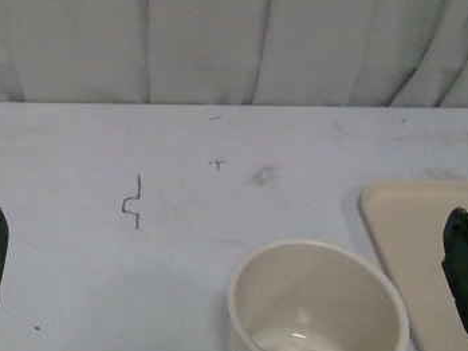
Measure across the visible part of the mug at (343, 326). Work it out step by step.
Actual size ≈ 9.0 cm
Edge pixels: (229, 326), (406, 326)
Size in pixels = 406 − 229 = 177 px
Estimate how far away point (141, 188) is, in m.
0.494
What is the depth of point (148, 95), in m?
0.601
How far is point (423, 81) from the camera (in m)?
0.586
